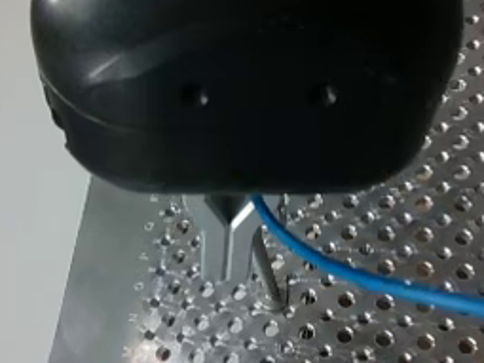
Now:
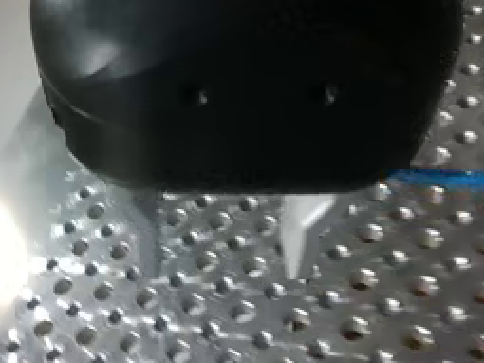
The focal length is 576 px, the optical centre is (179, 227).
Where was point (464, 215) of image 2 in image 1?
out of view
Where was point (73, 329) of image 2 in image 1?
out of view
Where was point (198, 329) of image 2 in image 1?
out of view
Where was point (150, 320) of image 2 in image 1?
out of view
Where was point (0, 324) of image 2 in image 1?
out of view
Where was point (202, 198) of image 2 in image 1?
out of view
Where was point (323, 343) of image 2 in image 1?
out of view
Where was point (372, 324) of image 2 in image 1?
out of view
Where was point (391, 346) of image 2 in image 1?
out of view
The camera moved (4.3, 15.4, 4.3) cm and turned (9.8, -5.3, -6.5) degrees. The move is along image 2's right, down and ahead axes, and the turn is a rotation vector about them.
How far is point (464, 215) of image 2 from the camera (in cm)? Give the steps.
In image 1: out of view, so can't triangulate
Depth by eye ≈ 21.5 cm
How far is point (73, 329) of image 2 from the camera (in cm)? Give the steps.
In image 1: out of view, so can't triangulate
Depth by eye ≈ 23.6 cm
